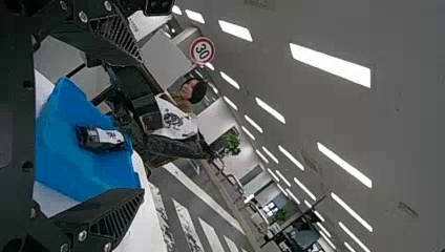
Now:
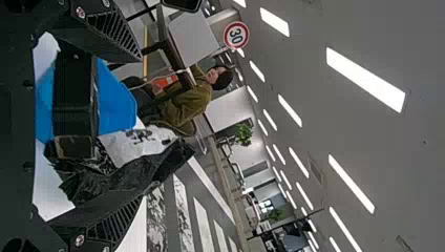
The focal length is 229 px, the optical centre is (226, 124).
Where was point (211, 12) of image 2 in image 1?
[172, 34]
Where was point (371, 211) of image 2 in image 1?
[369, 186]
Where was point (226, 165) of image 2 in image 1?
[222, 178]
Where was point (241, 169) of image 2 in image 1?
[238, 179]
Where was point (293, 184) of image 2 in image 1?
[291, 180]
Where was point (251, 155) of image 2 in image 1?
[244, 163]
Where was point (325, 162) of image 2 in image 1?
[316, 150]
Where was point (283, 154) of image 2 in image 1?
[275, 154]
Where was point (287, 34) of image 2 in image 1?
[250, 39]
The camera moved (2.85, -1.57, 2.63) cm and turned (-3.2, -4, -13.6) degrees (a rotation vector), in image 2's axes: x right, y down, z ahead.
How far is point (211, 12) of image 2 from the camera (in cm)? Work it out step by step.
Match in image 1: (172, 34)
Lens distortion: small
With the camera's turn undone = (172, 34) rotated by (3.2, 4, 13.6) degrees = (212, 12)
Parallax in x = 212 − 211 = 1 px, too small to triangulate
Depth ≈ 782.5 cm
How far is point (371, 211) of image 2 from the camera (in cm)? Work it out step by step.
Match in image 1: (369, 186)
Lens distortion: small
With the camera's turn undone = (369, 186) rotated by (3.2, 4, 13.6) degrees = (371, 209)
Parallax in y = 209 − 211 = -2 px, too small to triangulate
Depth ≈ 401.0 cm
